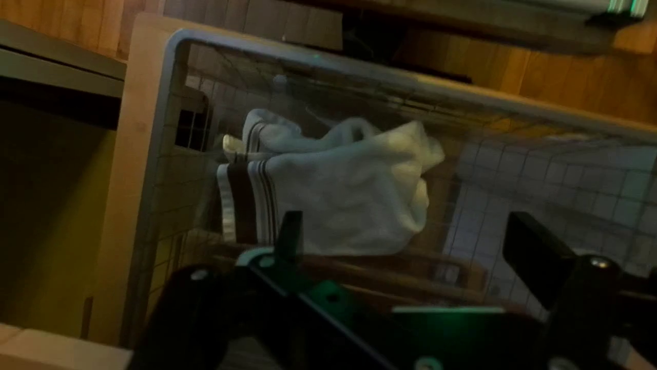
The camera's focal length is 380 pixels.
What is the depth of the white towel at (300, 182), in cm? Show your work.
Physical size ≈ 29.0 cm
Opposite edges: (216, 176), (427, 192)
Size in the image = √((427 − 216)² + (192 − 176)²) = 212 px
Distance = focal length × physical size ÷ size in the image = 380 × 29.0 ÷ 212 = 52.0 cm
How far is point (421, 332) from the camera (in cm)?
8.6
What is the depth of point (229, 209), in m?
0.537
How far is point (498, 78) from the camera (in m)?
1.156
